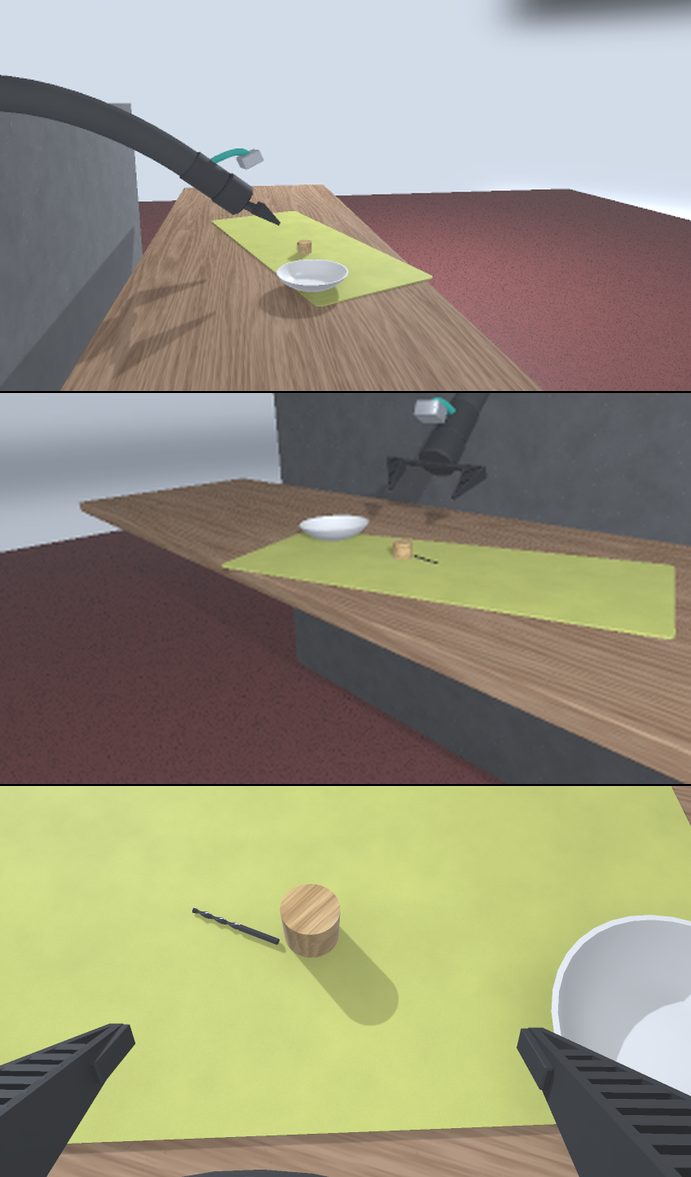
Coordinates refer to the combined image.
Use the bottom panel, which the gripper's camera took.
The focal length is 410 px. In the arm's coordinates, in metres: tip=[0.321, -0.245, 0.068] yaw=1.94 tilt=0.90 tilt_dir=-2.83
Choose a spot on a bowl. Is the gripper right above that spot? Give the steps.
Bowl: pixel (630, 996)
Going straight down, the gripper lands at: (324, 1087)
Offset right in the image ~ 0.159 m
Offset up in the image ~ 0.050 m
Image right, in the arm's axes = (cos(yaw), sin(yaw)) = (cos(1.94), sin(1.94)) = (-0.361, 0.933)
Image up, in the arm's axes = (-sin(yaw), cos(yaw)) = (-0.933, -0.361)
Move = offset right * image right + offset up * image up = 0.159 * (-0.361, 0.933) + 0.050 * (-0.933, -0.361) = (-0.104, 0.130) m
Target = tip + move = (0.321, -0.245) + (-0.104, 0.130) = (0.217, -0.115) m
Distance to move = sqrt((-0.104)**2 + 0.130**2) = 0.166 m
Lined up (within 0.02 m)? 0.166 >= 0.02, so no
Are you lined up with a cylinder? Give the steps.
Cylinder: pixel (310, 919)
Going straight down, the gripper lands at: (324, 1087)
Offset right in the image ~ -0.010 m
Offset up in the image ~ 0.077 m
Image right, in the arm's axes = (cos(yaw), sin(yaw)) = (cos(1.94), sin(1.94)) = (-0.361, 0.933)
Image up, in the arm's axes = (-sin(yaw), cos(yaw)) = (-0.933, -0.361)
Move = offset right * image right + offset up * image up = -0.010 * (-0.361, 0.933) + 0.077 * (-0.933, -0.361) = (-0.068, -0.037) m
Target = tip + move = (0.321, -0.245) + (-0.068, -0.037) = (0.253, -0.282) m
Distance to move = sqrt((-0.068)**2 + (-0.037)**2) = 0.077 m
Lined up (within 0.02 m)? 0.077 >= 0.02, so no
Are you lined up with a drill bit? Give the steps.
Drill bit: pixel (239, 926)
Going straight down, the gripper lands at: (324, 1087)
Offset right in the image ~ -0.049 m
Offset up in the image ~ 0.083 m
Image right, in the arm's axes = (cos(yaw), sin(yaw)) = (cos(1.94), sin(1.94)) = (-0.361, 0.933)
Image up, in the arm's axes = (-sin(yaw), cos(yaw)) = (-0.933, -0.361)
Move = offset right * image right + offset up * image up = -0.049 * (-0.361, 0.933) + 0.083 * (-0.933, -0.361) = (-0.060, -0.076) m
Target = tip + move = (0.321, -0.245) + (-0.060, -0.076) = (0.261, -0.321) m
Distance to move = sqrt((-0.060)**2 + (-0.076)**2) = 0.097 m
Lined up (within 0.02 m)? 0.097 >= 0.02, so no
